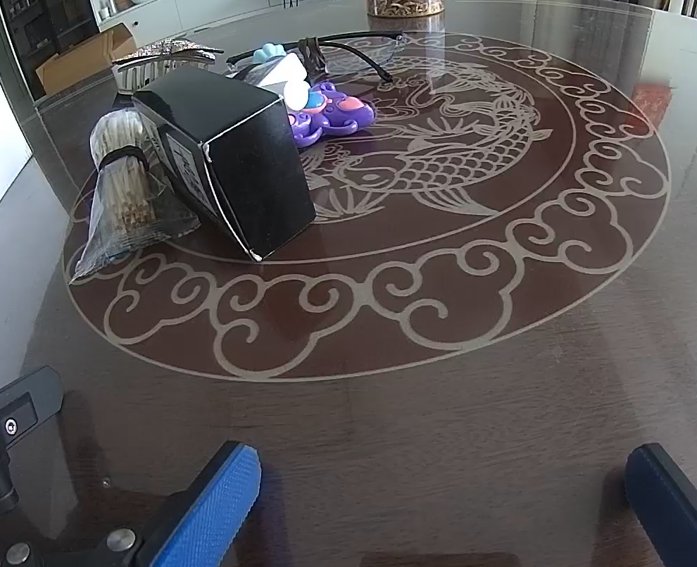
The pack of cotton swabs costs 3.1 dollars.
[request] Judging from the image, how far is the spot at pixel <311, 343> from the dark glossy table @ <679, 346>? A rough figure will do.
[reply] around 13 cm
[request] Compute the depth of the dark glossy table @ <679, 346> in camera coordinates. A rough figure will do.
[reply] around 11 cm
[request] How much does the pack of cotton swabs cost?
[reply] The pack of cotton swabs costs 3.1 dollars.
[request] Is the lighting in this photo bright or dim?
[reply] Bright, with reflections
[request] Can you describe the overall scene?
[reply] A gripper with blue pads reaches over a shiny dark table decorated with a round fish and scroll design. A few small items are grouped toward the back left, including a box, a bag of sticks, a purple toy-like object and a pair of glasses.
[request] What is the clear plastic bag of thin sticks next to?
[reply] The bag of thin sticks is next to a black box.
